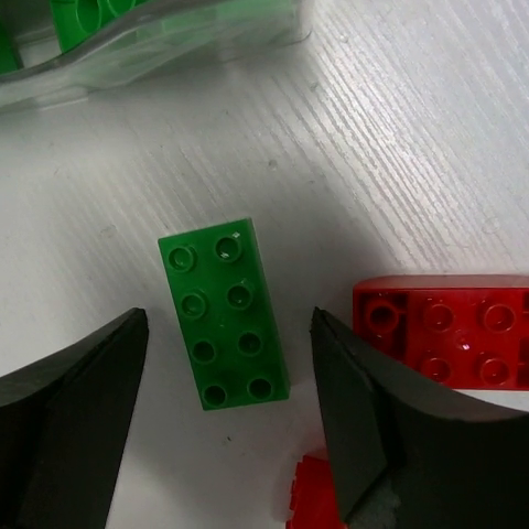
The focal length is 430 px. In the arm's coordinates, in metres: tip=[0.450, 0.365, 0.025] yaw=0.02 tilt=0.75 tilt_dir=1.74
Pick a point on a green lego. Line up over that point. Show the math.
Green lego: at (226, 314)
Where the gripper would land: (229, 319)
Offset right in the image ≈ 0.001 m
Offset up in the image ≈ 0.003 m
Image right, in the arm's axes = (cos(yaw), sin(yaw)) = (cos(0.02), sin(0.02)) = (1.000, 0.020)
Image up, in the arm's axes = (-sin(yaw), cos(yaw)) = (-0.020, 1.000)
Move = offset right × image right + offset up × image up = 0.001 × (1.000, 0.020) + 0.003 × (-0.020, 1.000) = (0.001, 0.003) m
Target = tip + move = (0.450, 0.365) + (0.001, 0.003) = (0.451, 0.368) m
Distance to move = √(0.001² + 0.003²) = 0.003 m
Lined up before the move (within 0.02 m)? 0.003 < 0.02, so yes
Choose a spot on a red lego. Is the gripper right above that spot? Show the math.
Red lego: at (467, 331)
Where the gripper would land: (229, 319)
Offset right in the image ≈ 0.073 m
Offset up in the image ≈ 0.003 m
Image right, in the arm's axes = (cos(yaw), sin(yaw)) = (cos(0.02), sin(0.02)) = (1.000, 0.020)
Image up, in the arm's axes = (-sin(yaw), cos(yaw)) = (-0.020, 1.000)
Move = offset right × image right + offset up × image up = 0.073 × (1.000, 0.020) + 0.003 × (-0.020, 1.000) = (0.073, 0.004) m
Target = tip + move = (0.450, 0.365) + (0.073, 0.004) = (0.523, 0.369) m
Distance to move = √(0.073² + 0.004²) = 0.073 m
Lined up (within 0.02 m)? 0.073 ≥ 0.02, so no
